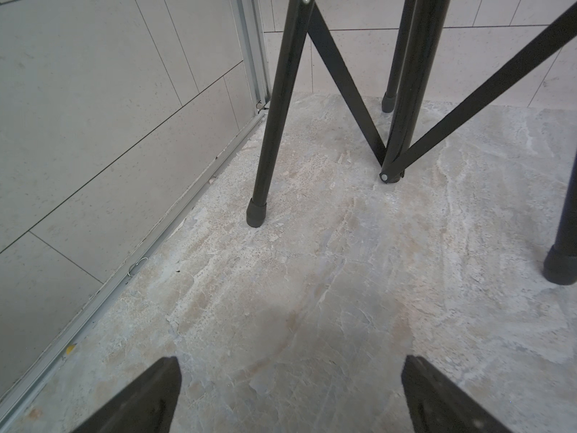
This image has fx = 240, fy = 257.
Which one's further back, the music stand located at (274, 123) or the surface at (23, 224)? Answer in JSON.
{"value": "surface at (23, 224)"}
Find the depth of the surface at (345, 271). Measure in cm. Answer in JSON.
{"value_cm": 19.1}
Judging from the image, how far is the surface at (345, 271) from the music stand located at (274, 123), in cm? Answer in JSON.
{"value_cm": 11.8}
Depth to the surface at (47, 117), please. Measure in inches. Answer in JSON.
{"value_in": 8.3}
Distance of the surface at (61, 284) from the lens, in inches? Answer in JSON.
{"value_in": 9.4}
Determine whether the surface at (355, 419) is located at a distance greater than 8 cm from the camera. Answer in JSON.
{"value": true}
